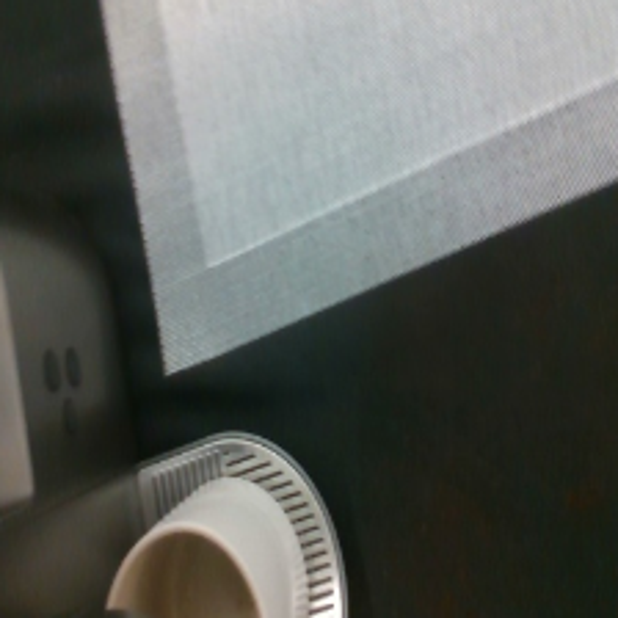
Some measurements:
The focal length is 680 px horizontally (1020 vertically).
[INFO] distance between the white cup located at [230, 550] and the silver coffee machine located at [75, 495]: 0.096 m
